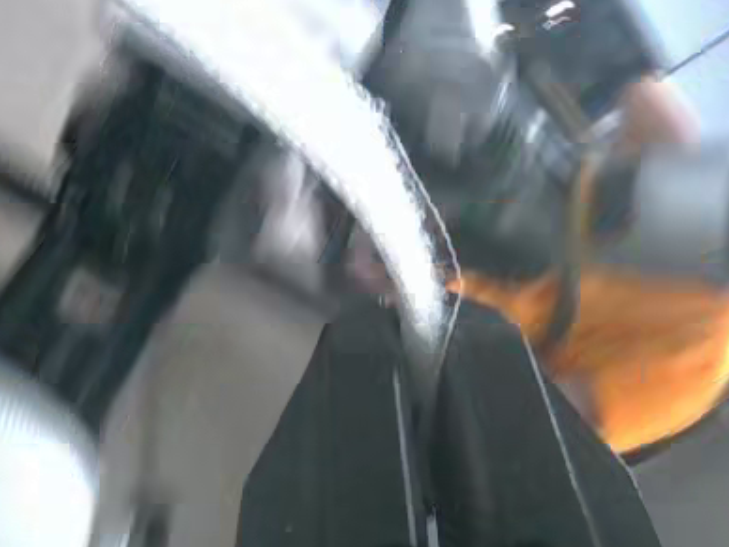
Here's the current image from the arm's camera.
> Depth estimate for the surface at (440, 350), please.
roughly 3.0 in
> How far into the scene is the surface at (515, 487), counting from the camera?
roughly 2.4 in
> Estimate depth: the surface at (671, 168).
roughly 12.8 in
> From this vantage point, how far off is the surface at (466, 433)?
roughly 2.6 in
> What's the range from the camera to the surface at (431, 373)?
roughly 3.0 in
> For this image, determine the depth of the surface at (401, 484).
roughly 2.4 in
> Work out how far the surface at (282, 497) is from the camera's viewpoint.
roughly 2.4 in
